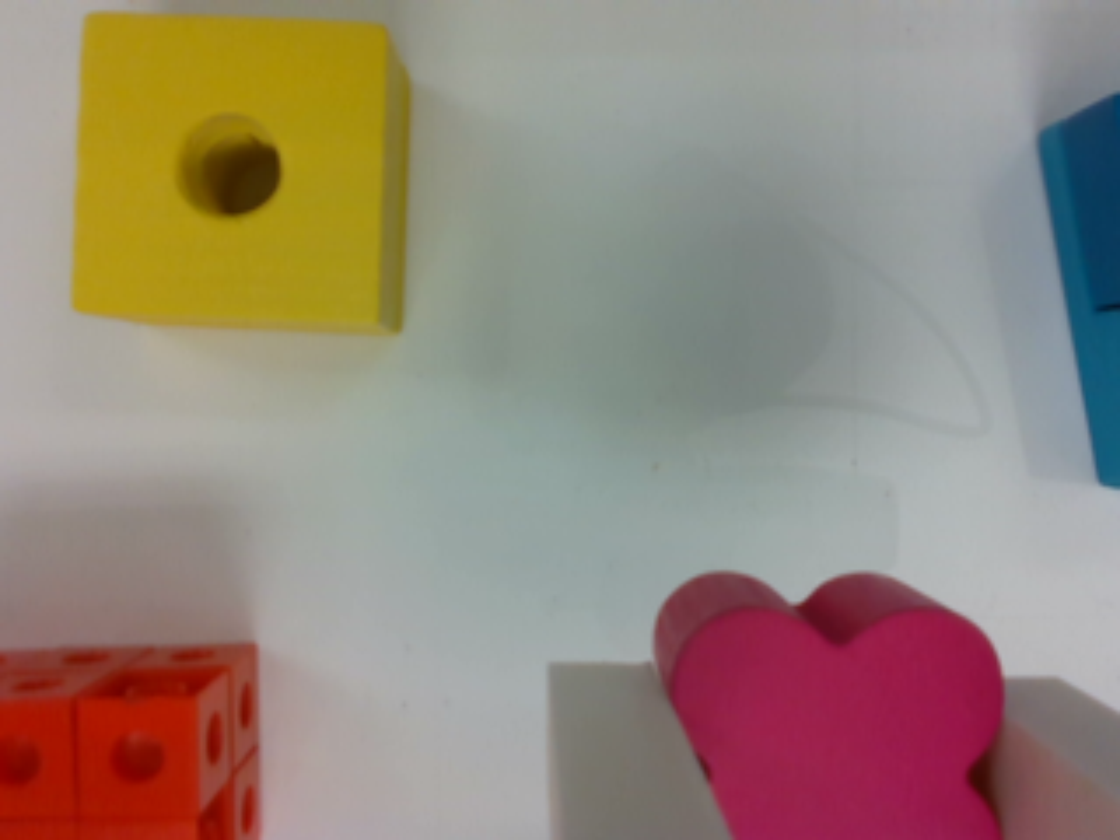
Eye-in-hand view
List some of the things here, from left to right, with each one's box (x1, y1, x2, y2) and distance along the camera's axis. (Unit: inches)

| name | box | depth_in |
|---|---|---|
| red linking cube block | [0, 644, 259, 840] | 6.8 |
| yellow cube block | [74, 14, 410, 332] | 7.9 |

